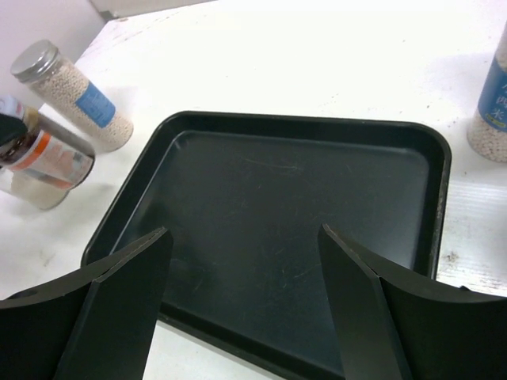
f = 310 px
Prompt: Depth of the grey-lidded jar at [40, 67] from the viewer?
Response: 34.8 cm

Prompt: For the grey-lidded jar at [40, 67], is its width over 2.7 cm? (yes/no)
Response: yes

